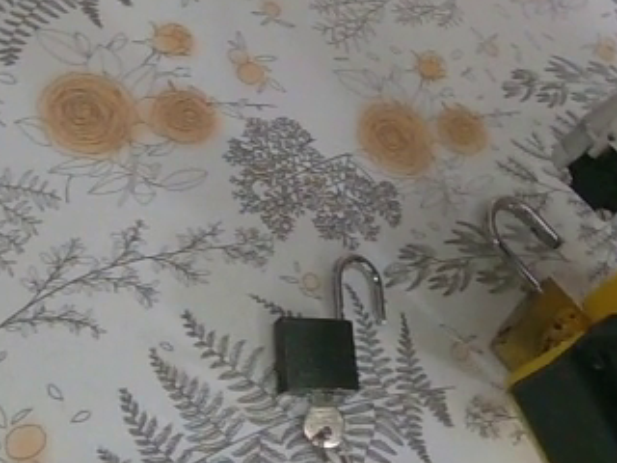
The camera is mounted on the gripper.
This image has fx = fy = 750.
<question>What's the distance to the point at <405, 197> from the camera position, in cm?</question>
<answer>35.6 centimetres.</answer>
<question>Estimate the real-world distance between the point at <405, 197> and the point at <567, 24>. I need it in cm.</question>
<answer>18.8 centimetres.</answer>
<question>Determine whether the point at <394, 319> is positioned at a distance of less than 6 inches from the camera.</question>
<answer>No.</answer>
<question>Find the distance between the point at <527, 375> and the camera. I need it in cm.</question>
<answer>30.3 centimetres.</answer>
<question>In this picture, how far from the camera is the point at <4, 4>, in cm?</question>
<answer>30.8 centimetres.</answer>
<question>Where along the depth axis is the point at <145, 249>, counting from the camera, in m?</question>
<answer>0.295 metres.</answer>
